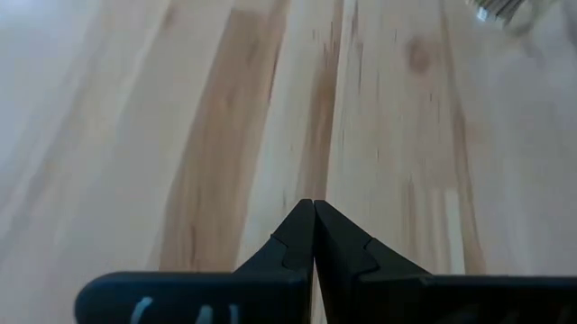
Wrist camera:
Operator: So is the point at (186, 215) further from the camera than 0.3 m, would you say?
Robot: no
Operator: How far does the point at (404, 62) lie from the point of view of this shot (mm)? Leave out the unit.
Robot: 230
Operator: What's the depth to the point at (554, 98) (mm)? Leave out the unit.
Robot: 240
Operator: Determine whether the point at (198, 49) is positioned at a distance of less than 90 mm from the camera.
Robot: no
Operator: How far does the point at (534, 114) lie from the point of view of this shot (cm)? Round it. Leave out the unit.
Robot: 23
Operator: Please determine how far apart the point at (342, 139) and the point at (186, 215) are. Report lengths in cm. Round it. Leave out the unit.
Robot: 11
